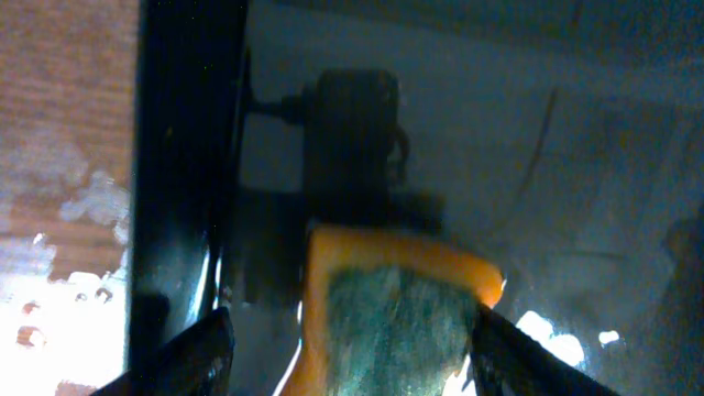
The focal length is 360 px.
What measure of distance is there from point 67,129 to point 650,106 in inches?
7.18

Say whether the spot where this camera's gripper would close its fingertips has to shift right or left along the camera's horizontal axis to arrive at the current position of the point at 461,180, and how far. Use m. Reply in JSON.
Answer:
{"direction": "right", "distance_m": 0.037}

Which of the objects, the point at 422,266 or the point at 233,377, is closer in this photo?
the point at 422,266

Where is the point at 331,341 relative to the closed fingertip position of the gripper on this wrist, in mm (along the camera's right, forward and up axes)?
(-4, -9, -1)

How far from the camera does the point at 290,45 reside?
10.5cm

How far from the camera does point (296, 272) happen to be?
122 millimetres

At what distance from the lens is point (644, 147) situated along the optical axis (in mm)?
115

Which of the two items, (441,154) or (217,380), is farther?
(441,154)

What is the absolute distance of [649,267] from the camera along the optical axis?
125mm

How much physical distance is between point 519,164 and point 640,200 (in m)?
0.045

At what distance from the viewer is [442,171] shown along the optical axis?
0.377 feet

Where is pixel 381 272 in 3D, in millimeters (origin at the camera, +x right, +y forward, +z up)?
(7, 91, -19)

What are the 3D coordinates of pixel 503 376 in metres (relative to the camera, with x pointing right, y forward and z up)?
(0.032, 0.075, -0.038)

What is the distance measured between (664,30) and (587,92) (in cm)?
2.8

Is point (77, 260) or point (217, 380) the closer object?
point (217, 380)

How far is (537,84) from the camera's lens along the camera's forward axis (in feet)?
0.358

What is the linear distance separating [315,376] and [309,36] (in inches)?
3.64

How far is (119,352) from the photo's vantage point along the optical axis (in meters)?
0.126

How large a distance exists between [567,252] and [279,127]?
0.347ft

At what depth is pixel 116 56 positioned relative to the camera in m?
0.105

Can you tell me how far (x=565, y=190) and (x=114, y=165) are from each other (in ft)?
0.479

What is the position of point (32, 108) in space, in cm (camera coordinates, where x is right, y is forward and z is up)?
(-9.7, 10.7, 2.7)

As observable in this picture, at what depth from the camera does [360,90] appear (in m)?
0.108

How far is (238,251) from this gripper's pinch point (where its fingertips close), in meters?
0.047

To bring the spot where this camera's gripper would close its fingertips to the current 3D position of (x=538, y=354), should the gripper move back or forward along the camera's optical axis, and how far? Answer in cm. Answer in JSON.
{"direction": "back", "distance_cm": 3.0}
